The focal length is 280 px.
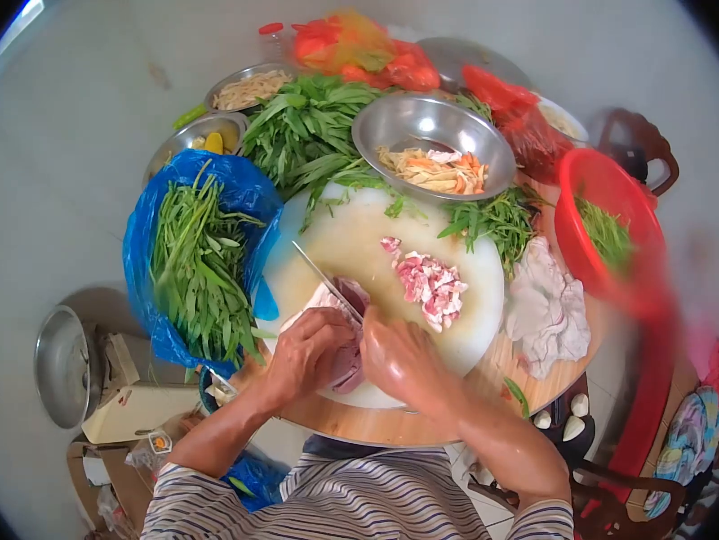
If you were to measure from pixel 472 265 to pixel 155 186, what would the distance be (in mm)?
557

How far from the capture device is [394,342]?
28.4 cm

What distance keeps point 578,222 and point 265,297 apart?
0.544m

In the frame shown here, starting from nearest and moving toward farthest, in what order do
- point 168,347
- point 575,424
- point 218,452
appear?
point 218,452, point 168,347, point 575,424

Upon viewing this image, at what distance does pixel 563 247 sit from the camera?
18.20 inches

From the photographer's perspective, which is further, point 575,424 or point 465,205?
point 575,424

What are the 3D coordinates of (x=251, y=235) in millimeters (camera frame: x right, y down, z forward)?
(-192, -61, 463)

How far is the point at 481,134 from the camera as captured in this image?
1.581 ft

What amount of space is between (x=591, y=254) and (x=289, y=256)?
0.523m

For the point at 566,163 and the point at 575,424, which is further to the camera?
the point at 575,424

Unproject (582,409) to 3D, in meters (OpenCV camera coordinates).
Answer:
(0.721, 0.438, 0.582)

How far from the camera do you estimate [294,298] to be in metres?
0.439

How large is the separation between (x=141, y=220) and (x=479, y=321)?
0.588 meters

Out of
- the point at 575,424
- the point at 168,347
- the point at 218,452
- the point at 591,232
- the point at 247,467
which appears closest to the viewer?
the point at 218,452

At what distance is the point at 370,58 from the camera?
608 millimetres

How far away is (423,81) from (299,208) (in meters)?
0.536

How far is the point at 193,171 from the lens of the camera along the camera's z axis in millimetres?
407

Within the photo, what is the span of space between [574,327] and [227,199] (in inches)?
25.58

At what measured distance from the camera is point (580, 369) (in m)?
0.393

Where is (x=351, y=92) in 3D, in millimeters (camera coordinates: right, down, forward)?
(-13, -352, 467)

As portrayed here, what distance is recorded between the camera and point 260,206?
0.443 meters

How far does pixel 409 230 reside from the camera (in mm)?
472
